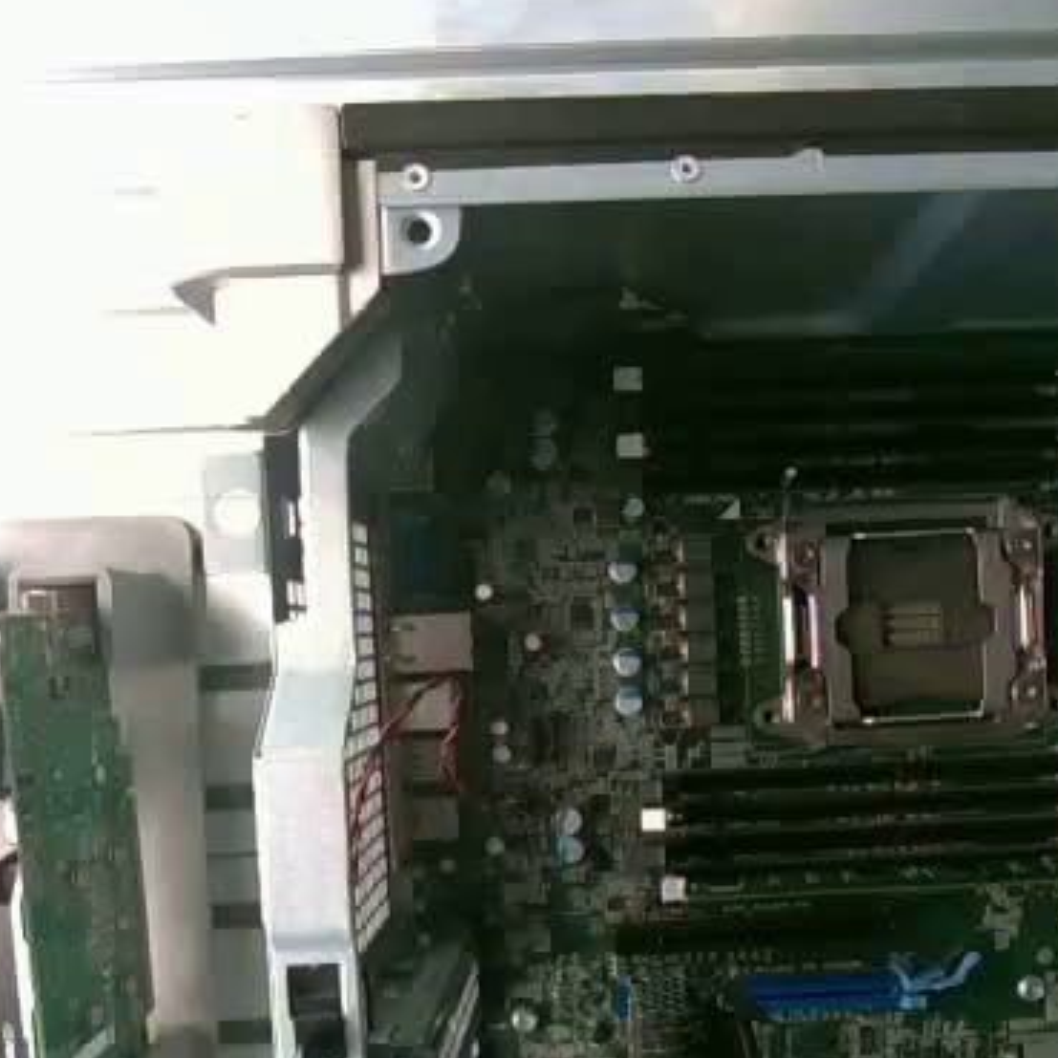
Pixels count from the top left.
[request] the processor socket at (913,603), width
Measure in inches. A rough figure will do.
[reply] 3 inches
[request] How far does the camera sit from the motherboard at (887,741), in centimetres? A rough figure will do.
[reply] 36 centimetres
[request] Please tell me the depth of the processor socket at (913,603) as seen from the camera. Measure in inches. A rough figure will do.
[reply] 14 inches
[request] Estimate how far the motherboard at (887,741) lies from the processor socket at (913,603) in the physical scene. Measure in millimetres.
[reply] 45 millimetres
